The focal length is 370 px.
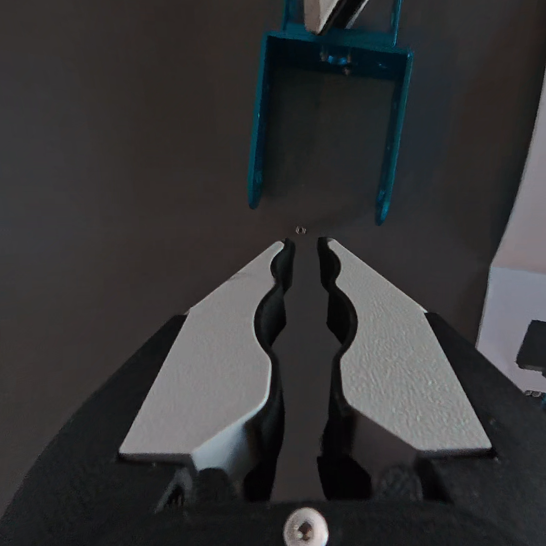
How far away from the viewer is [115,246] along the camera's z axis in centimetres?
18.2

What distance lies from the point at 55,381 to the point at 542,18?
0.275 m

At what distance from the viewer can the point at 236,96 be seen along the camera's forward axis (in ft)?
0.542

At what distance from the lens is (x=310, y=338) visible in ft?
0.575

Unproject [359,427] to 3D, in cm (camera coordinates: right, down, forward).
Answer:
(1.7, 2.9, 6.8)

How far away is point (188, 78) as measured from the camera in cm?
16.7

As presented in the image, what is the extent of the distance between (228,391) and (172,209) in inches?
4.67

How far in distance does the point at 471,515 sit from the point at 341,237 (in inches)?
5.06

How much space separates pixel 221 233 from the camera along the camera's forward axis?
6.86 inches

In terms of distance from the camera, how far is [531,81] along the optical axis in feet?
0.483

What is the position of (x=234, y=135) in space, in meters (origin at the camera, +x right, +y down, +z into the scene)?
(-0.016, -0.061, 0.168)

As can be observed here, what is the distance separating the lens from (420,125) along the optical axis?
0.156m

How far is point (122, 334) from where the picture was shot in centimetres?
18.7

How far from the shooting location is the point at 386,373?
76mm

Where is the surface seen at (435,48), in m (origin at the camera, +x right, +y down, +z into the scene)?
(0.070, -0.096, 0.151)
